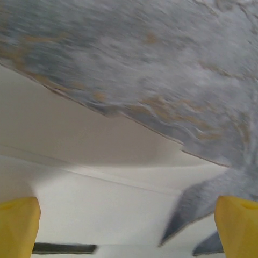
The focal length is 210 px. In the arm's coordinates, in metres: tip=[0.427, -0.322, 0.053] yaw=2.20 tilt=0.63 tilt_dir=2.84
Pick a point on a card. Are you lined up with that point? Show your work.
Card: at (57, 135)
Spot straight below the gripper: (101, 188)
Offset right in the image ~ -0.023 m
Offset up in the image ~ 0.031 m
Image right, in the arm's axes = (cos(yaw), sin(yaw)) = (cos(2.20), sin(2.20)) = (-0.589, 0.808)
Image up, in the arm's axes = (-sin(yaw), cos(yaw)) = (-0.808, -0.589)
Move = offset right * image right + offset up * image up = -0.023 * (-0.589, 0.808) + 0.031 * (-0.808, -0.589) = (-0.012, -0.037) m
Goal = tip + move = (0.427, -0.322) + (-0.012, -0.037) = (0.415, -0.359) m
Distance to move = sqrt((-0.012)**2 + (-0.037)**2) = 0.039 m
Lined up (within 0.02 m)? 0.039 >= 0.02, so no
